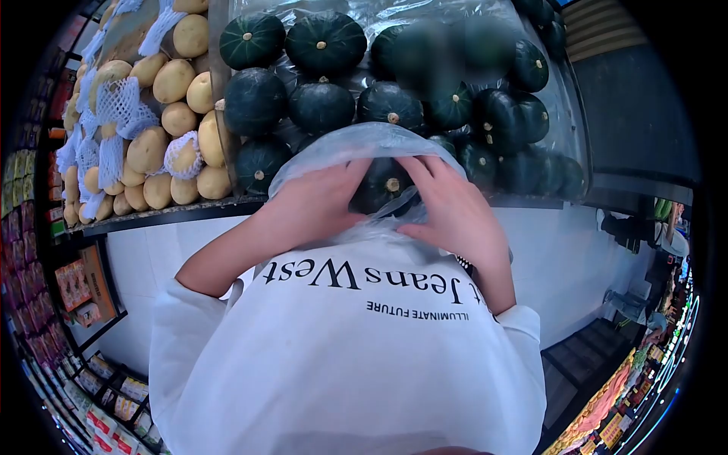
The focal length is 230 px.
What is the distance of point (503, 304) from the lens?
0.846 ft

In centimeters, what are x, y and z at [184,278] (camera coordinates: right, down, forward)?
(-21.8, 5.0, 24.4)

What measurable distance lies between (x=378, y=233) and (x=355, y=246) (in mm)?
45

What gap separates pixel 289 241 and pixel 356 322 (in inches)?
4.43

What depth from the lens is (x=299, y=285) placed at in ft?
0.61

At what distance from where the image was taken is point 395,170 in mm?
271

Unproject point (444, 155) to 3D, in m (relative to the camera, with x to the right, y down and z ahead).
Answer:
(0.103, -0.094, 0.233)

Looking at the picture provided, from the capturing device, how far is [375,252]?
0.24m

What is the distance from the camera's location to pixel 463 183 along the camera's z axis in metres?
0.22

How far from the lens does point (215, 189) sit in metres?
0.30

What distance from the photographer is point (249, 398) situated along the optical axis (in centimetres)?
11.5

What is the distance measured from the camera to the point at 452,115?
10.62 inches

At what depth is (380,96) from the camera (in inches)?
9.37

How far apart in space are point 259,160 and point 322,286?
0.620 feet

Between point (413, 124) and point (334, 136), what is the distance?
4.29 inches

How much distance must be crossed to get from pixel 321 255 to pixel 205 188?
0.23 meters

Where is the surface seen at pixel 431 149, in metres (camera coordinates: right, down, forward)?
(0.085, -0.097, 0.228)
